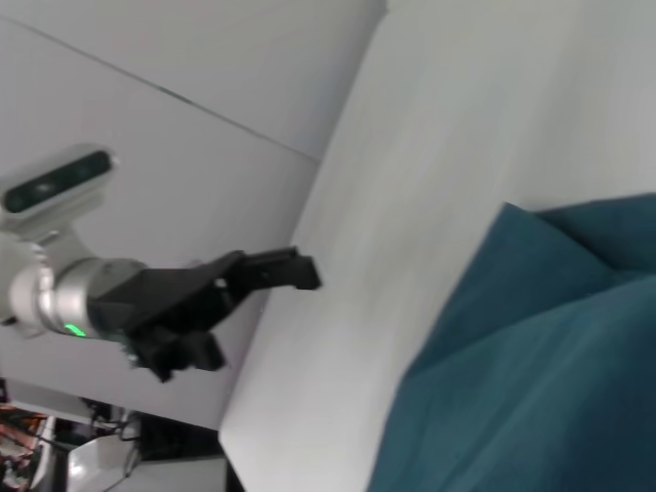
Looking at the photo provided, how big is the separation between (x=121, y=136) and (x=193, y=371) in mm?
317

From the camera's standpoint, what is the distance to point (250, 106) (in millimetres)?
852

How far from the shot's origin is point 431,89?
0.609 m

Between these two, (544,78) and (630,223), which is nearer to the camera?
(630,223)

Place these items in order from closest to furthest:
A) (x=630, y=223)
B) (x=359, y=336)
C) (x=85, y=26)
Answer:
(x=630, y=223), (x=359, y=336), (x=85, y=26)

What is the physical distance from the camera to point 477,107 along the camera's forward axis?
1.690 ft

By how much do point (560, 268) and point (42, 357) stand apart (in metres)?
0.633

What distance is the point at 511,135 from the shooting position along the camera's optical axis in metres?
0.455

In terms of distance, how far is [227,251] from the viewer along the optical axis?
86.5cm

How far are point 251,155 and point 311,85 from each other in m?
0.129

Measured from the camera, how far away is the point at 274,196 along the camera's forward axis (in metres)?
0.888

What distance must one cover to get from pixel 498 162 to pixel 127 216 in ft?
1.738

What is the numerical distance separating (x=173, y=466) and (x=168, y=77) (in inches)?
47.59

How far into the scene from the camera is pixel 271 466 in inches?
24.41

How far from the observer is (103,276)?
1.377 ft

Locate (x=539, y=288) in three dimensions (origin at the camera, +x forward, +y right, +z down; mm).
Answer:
(346, 114, 22)

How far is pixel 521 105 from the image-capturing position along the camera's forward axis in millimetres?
458

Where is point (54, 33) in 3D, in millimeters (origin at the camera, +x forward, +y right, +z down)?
(754, -336, -260)

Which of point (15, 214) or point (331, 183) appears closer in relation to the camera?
point (15, 214)

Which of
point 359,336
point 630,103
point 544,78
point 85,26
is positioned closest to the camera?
point 630,103

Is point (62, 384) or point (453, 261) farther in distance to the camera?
point (62, 384)

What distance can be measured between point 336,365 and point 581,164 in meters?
0.291

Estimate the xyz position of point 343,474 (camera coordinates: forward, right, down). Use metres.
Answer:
(0.492, 0.008, 0.178)
